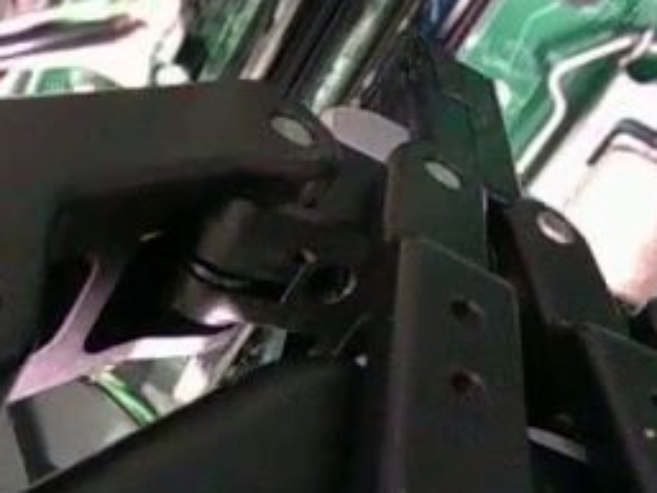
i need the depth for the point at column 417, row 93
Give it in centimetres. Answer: 15.2 centimetres
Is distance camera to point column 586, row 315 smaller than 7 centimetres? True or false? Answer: false
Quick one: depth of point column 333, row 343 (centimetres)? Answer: 11.1 centimetres
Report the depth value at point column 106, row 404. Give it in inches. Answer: 10.2 inches
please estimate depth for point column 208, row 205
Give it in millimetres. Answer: 109 millimetres
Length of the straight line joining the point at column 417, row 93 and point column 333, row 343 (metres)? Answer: 0.055 metres
